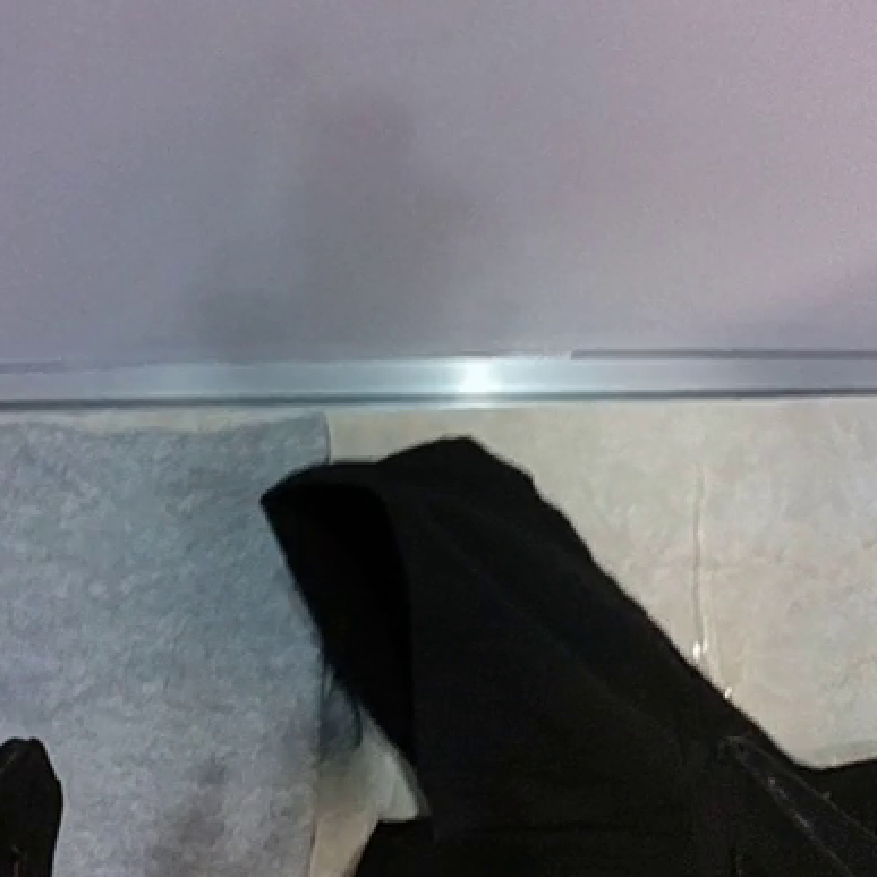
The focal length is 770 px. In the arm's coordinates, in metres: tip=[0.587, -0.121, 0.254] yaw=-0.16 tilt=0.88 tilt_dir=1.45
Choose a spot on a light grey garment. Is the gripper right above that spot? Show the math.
Light grey garment: at (103, 608)
Where the gripper would land: (401, 759)
Gap right in the picture ~ -0.137 m
Gap up in the picture ~ 0.064 m
Picture right, in the arm's axes = (cos(yaw), sin(yaw)) = (cos(-0.16), sin(-0.16)) = (0.987, -0.159)
Picture up, in the arm's axes = (-sin(yaw), cos(yaw)) = (0.159, 0.987)
Move = gap right * picture right + gap up * picture up = -0.137 * (0.987, -0.159) + 0.064 * (0.159, 0.987) = (-0.125, 0.085) m
New position = tip + move = (0.587, -0.121) + (-0.125, 0.085) = (0.462, -0.036) m
Length of the move = sqrt((-0.125)**2 + 0.085**2) = 0.151 m
Lined up (within 0.02 m)? 0.151 >= 0.02, so no
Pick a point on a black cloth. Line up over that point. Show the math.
Black cloth: at (612, 812)
Where the gripper would land: (401, 759)
Gap right in the picture ~ 0.093 m
Gap up in the picture ~ -0.030 m
Picture right, in the arm's axes = (cos(yaw), sin(yaw)) = (cos(-0.16), sin(-0.16)) = (0.987, -0.159)
Picture up, in the arm's axes = (-sin(yaw), cos(yaw)) = (0.159, 0.987)
Move = gap right * picture right + gap up * picture up = 0.093 * (0.987, -0.159) + (-0.030) * (0.159, 0.987) = (0.087, -0.044) m
New position = tip + move = (0.587, -0.121) + (0.087, -0.044) = (0.674, -0.165) m
Length of the move = sqrt(0.087**2 + (-0.044)**2) = 0.097 m
Lined up already (within 0.02 m)? 0.097 >= 0.02, so no
